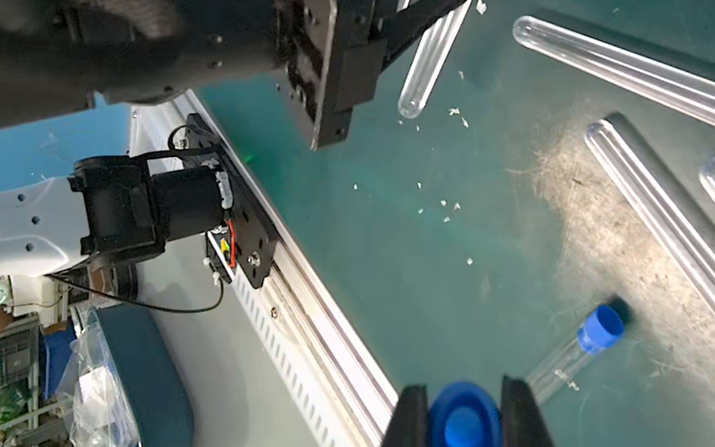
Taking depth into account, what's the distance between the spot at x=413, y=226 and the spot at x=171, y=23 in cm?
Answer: 23.6 centimetres or so.
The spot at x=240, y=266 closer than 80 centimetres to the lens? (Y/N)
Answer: Y
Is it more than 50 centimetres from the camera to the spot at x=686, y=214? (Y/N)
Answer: N
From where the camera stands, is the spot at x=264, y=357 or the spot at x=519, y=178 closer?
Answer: the spot at x=519, y=178
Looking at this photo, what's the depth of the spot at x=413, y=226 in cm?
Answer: The depth is 35.8 centimetres.
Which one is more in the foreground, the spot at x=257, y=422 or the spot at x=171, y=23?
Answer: The spot at x=171, y=23 is closer.
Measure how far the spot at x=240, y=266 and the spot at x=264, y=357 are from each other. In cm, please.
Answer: Best guess: 8.6 centimetres.
